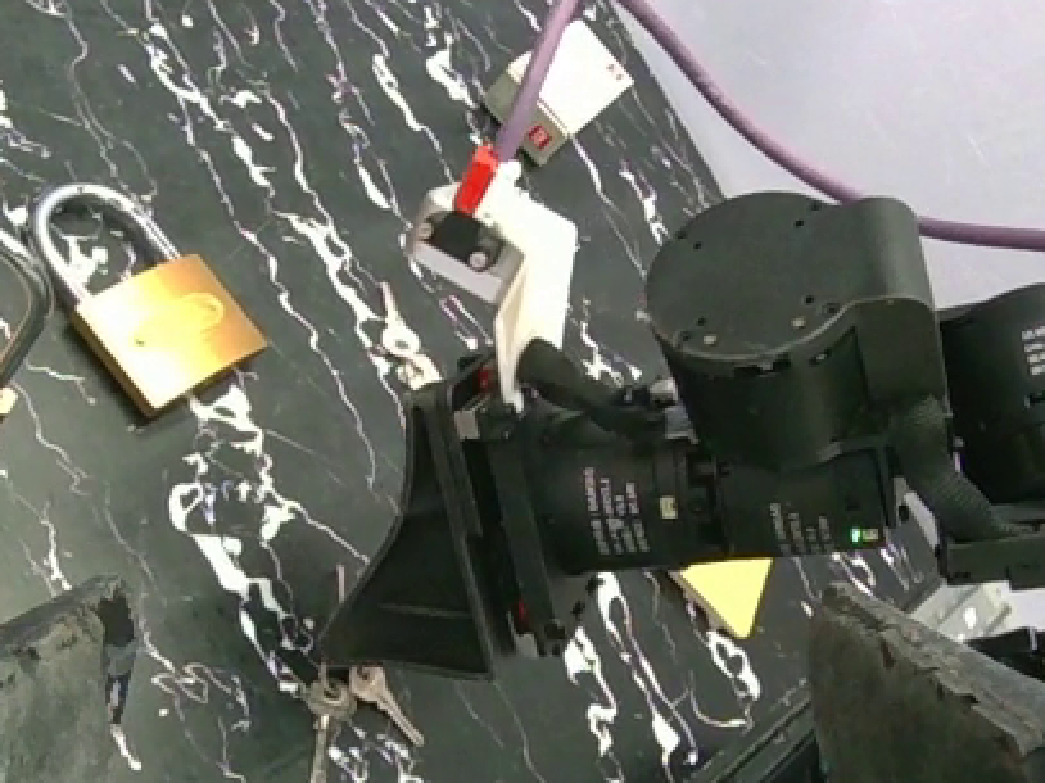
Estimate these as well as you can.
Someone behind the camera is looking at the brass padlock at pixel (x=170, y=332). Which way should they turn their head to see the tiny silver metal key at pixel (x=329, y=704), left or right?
right

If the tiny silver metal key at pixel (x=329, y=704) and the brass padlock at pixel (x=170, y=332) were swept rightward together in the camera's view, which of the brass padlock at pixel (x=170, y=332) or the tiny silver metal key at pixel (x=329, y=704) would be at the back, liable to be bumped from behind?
the brass padlock

